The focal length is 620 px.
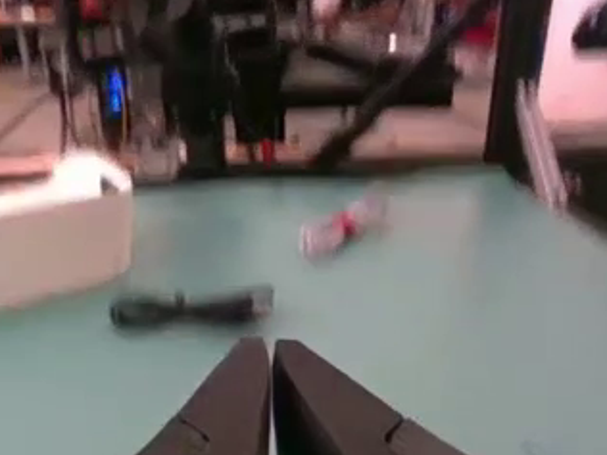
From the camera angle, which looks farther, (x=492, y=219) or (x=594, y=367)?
(x=492, y=219)

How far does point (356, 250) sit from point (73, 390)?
1.024ft

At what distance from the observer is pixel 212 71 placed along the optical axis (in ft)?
2.30

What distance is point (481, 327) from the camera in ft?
1.68

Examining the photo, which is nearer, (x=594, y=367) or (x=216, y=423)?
(x=216, y=423)

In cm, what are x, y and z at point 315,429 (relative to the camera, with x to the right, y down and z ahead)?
(0.1, 2.5, 7.6)

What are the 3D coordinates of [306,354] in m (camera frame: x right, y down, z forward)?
(0.000, 0.020, 0.098)

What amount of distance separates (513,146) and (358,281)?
0.38 meters

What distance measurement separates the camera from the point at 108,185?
0.56 m

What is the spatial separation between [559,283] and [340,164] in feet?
1.21

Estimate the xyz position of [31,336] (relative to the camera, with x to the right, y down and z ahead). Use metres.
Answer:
(-0.219, 0.088, 0.473)

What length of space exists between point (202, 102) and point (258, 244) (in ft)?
0.66

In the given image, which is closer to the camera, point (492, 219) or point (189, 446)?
point (189, 446)

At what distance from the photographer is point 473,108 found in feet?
2.87

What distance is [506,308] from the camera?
541 mm

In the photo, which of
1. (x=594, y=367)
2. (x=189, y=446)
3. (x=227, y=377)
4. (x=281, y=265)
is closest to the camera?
(x=189, y=446)

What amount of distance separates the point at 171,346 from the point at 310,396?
409 mm

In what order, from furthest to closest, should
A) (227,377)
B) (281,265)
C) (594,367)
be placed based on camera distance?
(281,265), (594,367), (227,377)

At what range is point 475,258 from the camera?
2.027 ft

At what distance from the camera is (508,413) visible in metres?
0.42

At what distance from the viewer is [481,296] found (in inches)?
21.91

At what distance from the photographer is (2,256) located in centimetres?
49.1
